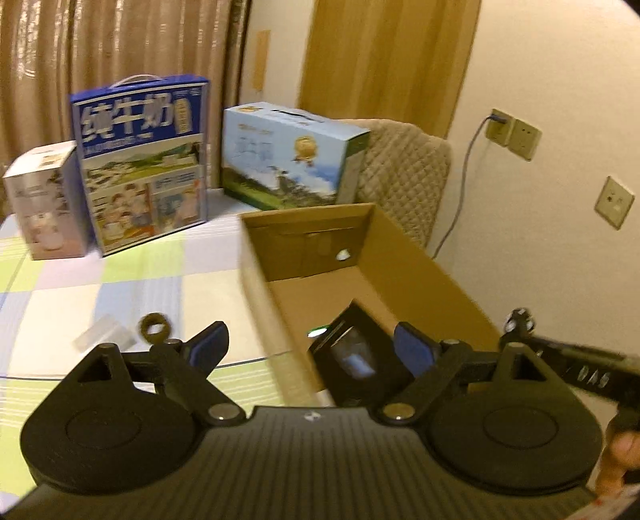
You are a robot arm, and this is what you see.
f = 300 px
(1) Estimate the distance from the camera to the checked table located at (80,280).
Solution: 38.5 centimeters.
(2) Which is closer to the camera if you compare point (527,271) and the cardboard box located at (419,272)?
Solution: The cardboard box located at (419,272).
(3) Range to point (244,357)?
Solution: 35.7 centimeters.
